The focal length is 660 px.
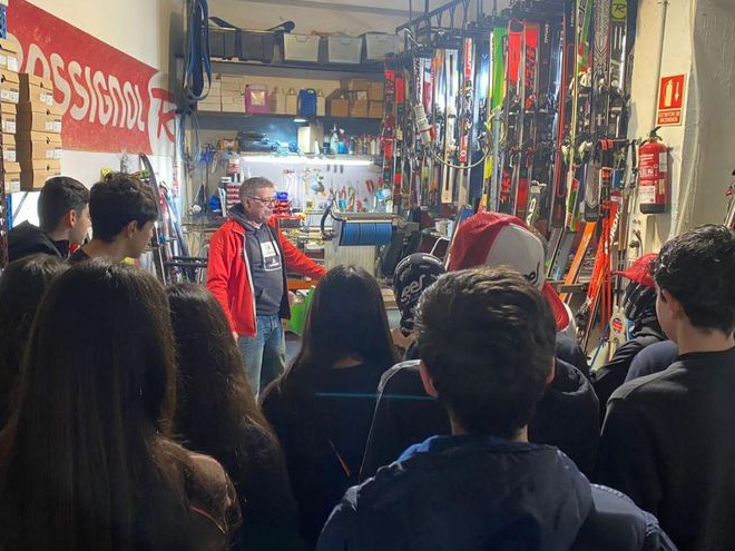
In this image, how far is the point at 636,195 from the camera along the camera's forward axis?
11.8 feet

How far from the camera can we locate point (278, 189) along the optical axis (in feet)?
26.6

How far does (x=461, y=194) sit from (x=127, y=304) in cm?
517

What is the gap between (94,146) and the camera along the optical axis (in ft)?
13.3

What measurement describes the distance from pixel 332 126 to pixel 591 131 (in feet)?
15.7

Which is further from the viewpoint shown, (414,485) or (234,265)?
(234,265)

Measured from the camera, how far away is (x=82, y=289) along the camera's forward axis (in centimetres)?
97

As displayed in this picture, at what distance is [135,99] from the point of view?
5261 mm

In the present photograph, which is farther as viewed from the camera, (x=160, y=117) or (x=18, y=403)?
(x=160, y=117)

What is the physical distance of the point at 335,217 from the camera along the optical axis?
5864mm

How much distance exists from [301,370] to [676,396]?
89 cm

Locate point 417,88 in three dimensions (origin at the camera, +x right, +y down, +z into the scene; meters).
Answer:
(0.50, -1.91, 6.76)

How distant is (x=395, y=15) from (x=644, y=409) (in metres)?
7.99

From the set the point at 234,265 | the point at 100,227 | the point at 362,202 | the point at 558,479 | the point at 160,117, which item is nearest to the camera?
the point at 558,479

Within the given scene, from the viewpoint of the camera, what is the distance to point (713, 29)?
326 cm

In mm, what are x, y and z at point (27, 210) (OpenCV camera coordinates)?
(-1654, -314, 3124)

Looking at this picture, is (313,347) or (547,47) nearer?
(313,347)

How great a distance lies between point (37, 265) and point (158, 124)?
198 inches

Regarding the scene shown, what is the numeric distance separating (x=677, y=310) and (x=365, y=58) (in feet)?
22.6

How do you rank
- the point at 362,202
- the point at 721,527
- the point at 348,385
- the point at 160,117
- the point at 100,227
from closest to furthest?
1. the point at 721,527
2. the point at 348,385
3. the point at 100,227
4. the point at 160,117
5. the point at 362,202

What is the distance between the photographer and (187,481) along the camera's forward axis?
1.06m

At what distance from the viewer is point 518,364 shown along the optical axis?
93 centimetres

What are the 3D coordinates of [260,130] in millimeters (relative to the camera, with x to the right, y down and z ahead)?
(-1319, -1774, 8026)
